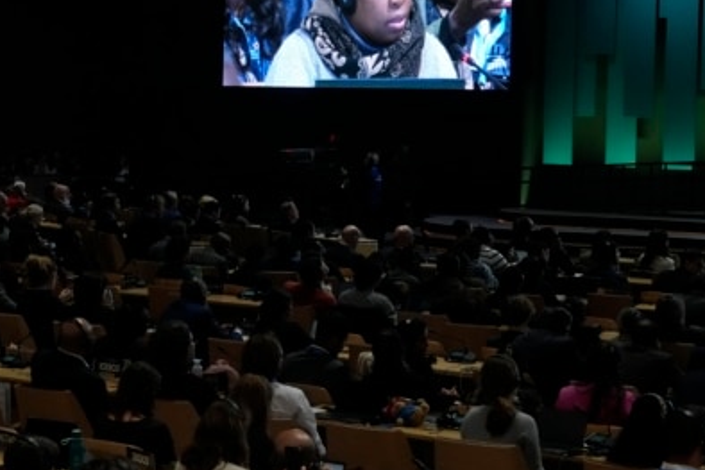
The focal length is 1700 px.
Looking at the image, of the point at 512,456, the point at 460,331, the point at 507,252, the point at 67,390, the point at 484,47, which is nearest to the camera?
the point at 512,456

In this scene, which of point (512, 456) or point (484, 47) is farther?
point (484, 47)

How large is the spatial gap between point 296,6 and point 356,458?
1714cm

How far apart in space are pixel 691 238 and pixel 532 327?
10.2 m

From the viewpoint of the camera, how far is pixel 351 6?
24021 millimetres

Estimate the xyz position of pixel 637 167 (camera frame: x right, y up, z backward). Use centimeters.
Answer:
(388, 93, -2321)

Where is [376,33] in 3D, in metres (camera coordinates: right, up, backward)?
(0.34, 2.84, -23.87)

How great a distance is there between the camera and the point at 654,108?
2372 centimetres

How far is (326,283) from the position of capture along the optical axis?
13.7 meters

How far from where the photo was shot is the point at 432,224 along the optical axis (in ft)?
74.8

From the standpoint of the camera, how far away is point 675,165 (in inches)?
896

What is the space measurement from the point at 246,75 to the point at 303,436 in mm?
19058

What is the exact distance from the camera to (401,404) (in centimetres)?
874

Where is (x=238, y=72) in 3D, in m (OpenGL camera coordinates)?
(-1.72, 2.47, -25.65)

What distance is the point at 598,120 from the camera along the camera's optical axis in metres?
24.1

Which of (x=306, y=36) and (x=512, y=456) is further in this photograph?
(x=306, y=36)

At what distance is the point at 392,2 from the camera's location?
77.6 feet

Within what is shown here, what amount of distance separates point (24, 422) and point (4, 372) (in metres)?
1.35

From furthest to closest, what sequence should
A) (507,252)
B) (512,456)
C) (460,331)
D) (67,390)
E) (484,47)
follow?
(484,47) > (507,252) > (460,331) > (67,390) > (512,456)

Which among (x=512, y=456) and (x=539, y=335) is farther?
(x=539, y=335)

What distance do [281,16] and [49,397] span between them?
16675mm

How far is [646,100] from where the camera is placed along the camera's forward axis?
77.8 ft

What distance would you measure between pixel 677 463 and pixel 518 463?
1.20 m
